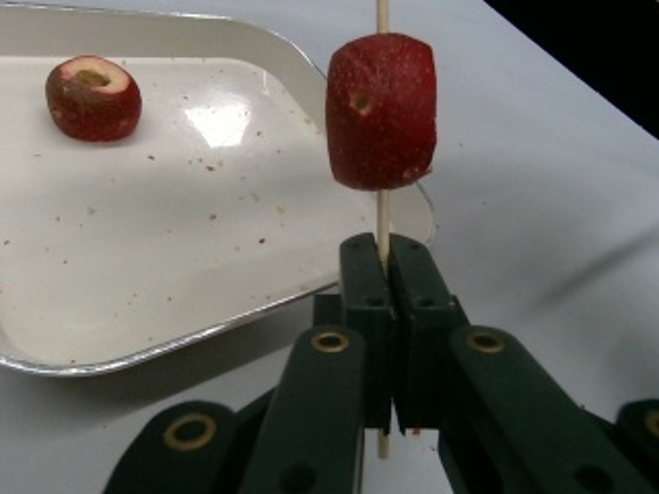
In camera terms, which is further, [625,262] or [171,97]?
[625,262]

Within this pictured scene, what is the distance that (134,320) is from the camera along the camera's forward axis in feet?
0.393

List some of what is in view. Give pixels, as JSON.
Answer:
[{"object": "thin wooden skewer", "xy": [384, 210]}]

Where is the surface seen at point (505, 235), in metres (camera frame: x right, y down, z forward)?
(0.084, -0.005, 0.211)

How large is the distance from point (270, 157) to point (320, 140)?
0.030m

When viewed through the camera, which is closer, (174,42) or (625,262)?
(174,42)

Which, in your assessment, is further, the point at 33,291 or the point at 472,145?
the point at 472,145

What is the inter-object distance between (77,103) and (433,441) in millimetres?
150

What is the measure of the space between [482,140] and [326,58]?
106mm

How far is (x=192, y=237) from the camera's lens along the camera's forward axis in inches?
5.64

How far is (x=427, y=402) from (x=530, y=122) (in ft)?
0.963

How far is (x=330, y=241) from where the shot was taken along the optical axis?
0.539 feet

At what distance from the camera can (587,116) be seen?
36.6 cm

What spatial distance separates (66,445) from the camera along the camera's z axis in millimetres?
99

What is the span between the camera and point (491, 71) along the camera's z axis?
352 millimetres

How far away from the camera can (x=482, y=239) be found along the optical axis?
0.204 m

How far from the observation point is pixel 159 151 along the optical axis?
0.162 meters

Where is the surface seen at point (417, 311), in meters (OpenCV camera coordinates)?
(0.014, 0.011, 0.073)
